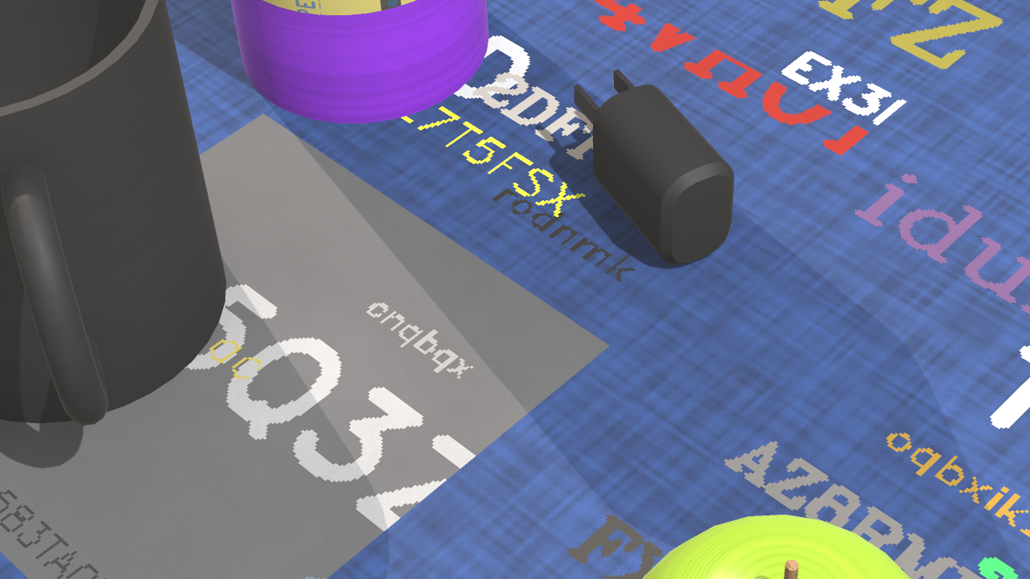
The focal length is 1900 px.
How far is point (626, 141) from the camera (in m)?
0.501
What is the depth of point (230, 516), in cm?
45.9
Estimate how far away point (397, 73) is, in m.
0.545
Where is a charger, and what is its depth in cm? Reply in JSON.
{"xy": [660, 170], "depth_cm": 49.1}
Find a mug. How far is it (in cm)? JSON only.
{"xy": [103, 209], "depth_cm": 44.0}
